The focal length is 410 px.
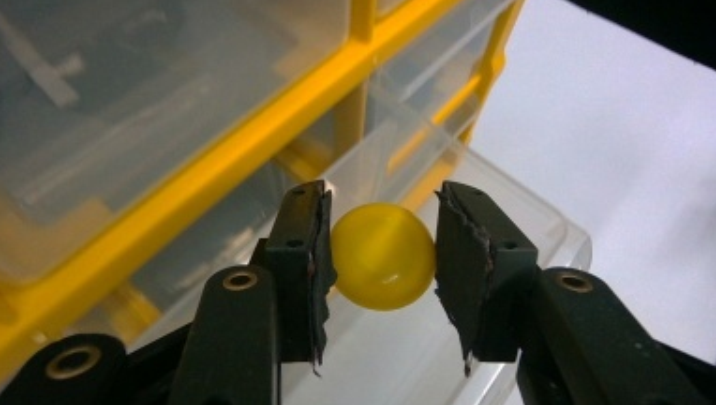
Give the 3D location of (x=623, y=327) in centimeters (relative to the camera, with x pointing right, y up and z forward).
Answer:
(3.8, -1.8, 6.0)

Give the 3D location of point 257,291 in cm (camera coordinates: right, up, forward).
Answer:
(-1.7, -1.5, 6.7)

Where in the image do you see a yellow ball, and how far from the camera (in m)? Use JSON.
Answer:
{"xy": [383, 257], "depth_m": 0.088}

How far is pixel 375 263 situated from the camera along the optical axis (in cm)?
8.7

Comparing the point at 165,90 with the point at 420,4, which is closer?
the point at 165,90

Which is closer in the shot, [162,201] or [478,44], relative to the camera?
[162,201]

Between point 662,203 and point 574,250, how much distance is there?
12.57 inches

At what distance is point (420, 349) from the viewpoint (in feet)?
0.960

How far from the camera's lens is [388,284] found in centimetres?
8.7

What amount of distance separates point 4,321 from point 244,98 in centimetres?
7.3

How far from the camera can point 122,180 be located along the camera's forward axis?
0.092 metres

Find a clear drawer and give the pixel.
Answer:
(531, 231)

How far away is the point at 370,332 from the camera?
0.296 meters

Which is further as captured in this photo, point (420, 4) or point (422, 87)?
point (422, 87)

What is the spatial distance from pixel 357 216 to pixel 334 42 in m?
0.061

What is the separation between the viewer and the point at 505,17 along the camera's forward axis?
22.5 centimetres

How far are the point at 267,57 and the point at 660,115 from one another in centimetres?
45.1

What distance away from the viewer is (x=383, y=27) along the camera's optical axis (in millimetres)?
137

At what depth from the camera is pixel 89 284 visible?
0.305 feet
